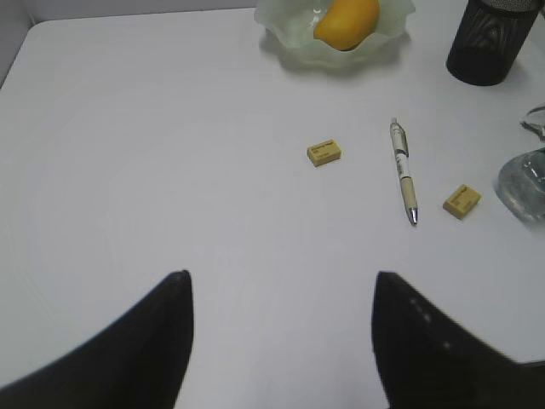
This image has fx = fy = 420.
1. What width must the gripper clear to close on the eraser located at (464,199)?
2.1 cm
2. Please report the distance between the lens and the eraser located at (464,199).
41.3 cm
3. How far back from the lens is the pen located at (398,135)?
47.2 cm
